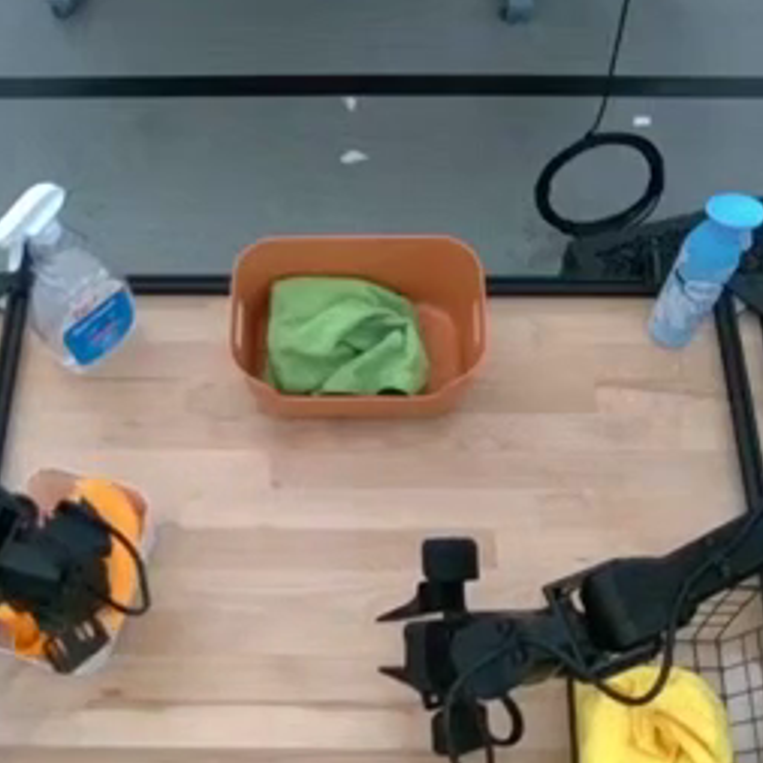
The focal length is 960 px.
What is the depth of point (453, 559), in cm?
85.1
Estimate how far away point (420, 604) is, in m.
0.86
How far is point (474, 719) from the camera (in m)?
0.84
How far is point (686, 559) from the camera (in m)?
0.72
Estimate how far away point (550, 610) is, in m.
0.76
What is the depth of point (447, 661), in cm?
79.0
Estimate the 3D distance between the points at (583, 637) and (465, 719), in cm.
15.2
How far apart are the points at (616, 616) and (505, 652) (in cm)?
9.5
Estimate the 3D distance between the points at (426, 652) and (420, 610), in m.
0.08
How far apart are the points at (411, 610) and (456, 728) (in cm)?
11.1
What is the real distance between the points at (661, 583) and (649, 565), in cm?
1.6
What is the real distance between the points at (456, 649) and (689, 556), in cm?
20.3
